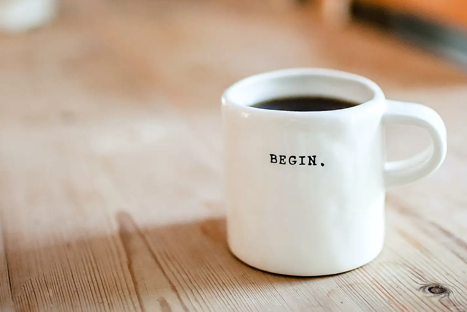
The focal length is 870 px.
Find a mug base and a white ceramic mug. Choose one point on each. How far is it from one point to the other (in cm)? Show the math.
Mug base: pixel (303, 270), depth ≈ 47.5 cm
White ceramic mug: pixel (315, 170), depth ≈ 46.1 cm
Offset across the image ≈ 5.6 cm
Depth offset = 47.5 - 46.1 = 1.4 cm
Distance = √(offset across the image² + depth offset²) = √(5.6² + 1.4²) = 5.8 cm
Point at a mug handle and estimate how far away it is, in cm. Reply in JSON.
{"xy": [423, 157], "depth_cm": 49.3}
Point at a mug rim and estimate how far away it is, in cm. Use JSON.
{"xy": [304, 72], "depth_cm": 51.8}
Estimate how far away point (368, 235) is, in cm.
48.3
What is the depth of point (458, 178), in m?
0.587
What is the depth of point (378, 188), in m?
0.483
